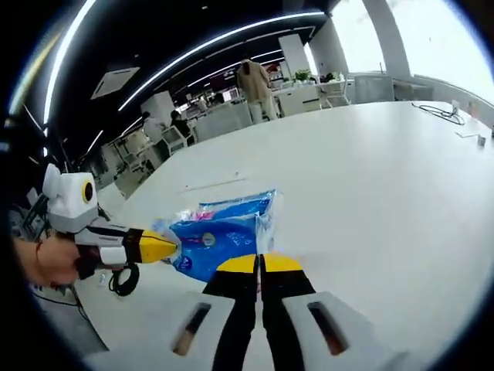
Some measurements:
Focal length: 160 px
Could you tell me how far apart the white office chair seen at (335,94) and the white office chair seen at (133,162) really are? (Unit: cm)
530.2 cm
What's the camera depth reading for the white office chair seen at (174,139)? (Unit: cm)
274.0 cm
